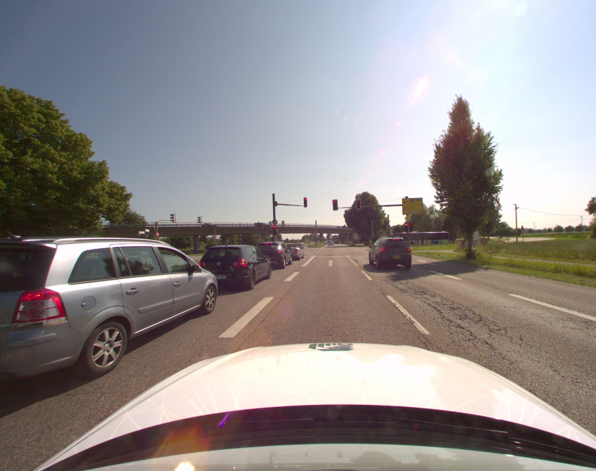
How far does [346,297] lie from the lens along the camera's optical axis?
7.05 m

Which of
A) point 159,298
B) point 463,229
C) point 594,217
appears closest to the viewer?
point 159,298

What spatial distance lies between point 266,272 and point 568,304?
907 centimetres

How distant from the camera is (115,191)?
2803 cm

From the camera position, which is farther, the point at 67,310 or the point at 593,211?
the point at 593,211

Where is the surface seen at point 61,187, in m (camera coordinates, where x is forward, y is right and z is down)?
(22.59, -17.46, -3.53)

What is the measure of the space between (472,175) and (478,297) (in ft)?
47.5

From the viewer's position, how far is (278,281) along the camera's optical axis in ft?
34.6

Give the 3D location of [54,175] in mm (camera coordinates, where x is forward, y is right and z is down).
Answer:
(22116, -17563, -4275)

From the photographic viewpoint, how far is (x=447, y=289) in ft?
24.8

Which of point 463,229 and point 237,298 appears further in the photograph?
point 463,229

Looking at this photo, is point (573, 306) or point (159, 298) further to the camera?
point (573, 306)

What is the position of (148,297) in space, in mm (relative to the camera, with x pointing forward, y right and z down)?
(4119, -2093, 870)

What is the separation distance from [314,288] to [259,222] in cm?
5840

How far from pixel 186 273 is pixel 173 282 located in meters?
0.69

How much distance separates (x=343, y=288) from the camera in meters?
8.60

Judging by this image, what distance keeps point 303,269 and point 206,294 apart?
875cm

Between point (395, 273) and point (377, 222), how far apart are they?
61.5m

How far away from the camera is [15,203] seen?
2203cm

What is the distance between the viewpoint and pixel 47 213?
2484 centimetres

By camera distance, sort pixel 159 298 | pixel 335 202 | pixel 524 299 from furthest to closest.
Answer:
pixel 335 202 → pixel 524 299 → pixel 159 298

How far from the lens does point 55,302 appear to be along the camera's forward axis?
9.84 ft

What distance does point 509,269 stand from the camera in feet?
39.5
